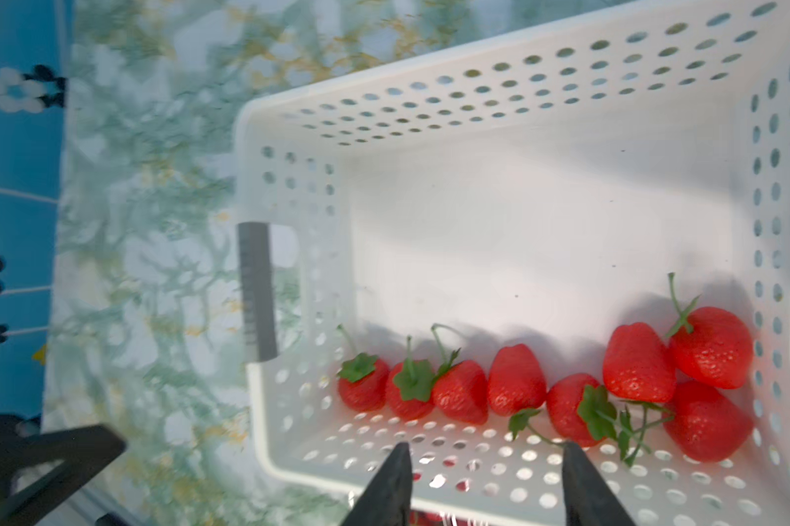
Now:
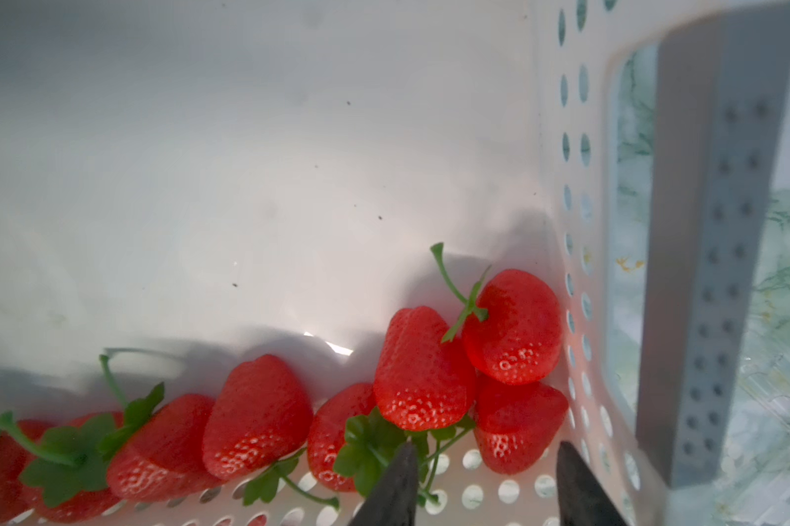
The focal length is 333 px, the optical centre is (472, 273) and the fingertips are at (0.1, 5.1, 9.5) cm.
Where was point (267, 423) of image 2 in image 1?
[526, 381]
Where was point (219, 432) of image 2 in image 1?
[494, 381]
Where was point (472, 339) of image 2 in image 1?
[680, 345]
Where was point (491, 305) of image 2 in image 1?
[695, 325]
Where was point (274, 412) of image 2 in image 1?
[530, 376]
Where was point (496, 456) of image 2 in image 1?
[693, 442]
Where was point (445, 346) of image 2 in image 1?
[659, 348]
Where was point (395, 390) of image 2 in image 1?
[621, 369]
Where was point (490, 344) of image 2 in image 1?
[694, 349]
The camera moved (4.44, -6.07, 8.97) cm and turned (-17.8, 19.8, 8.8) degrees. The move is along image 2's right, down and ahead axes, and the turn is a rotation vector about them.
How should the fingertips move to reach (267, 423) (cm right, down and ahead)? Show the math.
Match in image 1: (526, 381)
Lens distortion: small
Corrected for the turn = (526, 381) rotated by (17.8, -19.8, -8.8) degrees = (417, 273)
Parallax in x = 417 - 267 = 150 px
Pixels from centre = 417 - 472 = -55 px
Depth = (focal length * move right - pixels from centre * move ahead) / parallax = (333 * 4.44 - (-55) * 8.97) / 150 = (1478.52 - (-493.35)) / 150 = 1971.87 / 150 = 13.1 cm
Right of the camera: about -8.1 cm
Down from the camera: about 5.5 cm
Offset = (right, down, depth) - fingertips = (-8.1, 5.5, 13.1) - (0.1, 5.1, 9.5) = (-8.2, 0.4, 3.6) cm
Between the fingers? no
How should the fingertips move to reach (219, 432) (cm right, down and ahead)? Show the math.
Match in image 1: (494, 381)
Lens distortion: small
Corrected for the turn = (494, 381) rotated by (17.8, -19.8, -8.8) degrees = (386, 279)
Parallax in x = 386 - 219 = 167 px
Pixels from centre = 386 - 472 = -86 px
Depth = (focal length * move right - pixels from centre * move ahead) / parallax = (333 * 4.44 - (-86) * 8.97) / 167 = (1478.52 - (-771.42)) / 167 = 2249.94 / 167 = 13.5 cm
Right of the camera: about -10.4 cm
Down from the camera: about 6.0 cm
Offset = (right, down, depth) - fingertips = (-10.4, 6.0, 13.5) - (0.1, 5.1, 9.5) = (-10.5, 0.9, 4.0) cm
Between the fingers? no
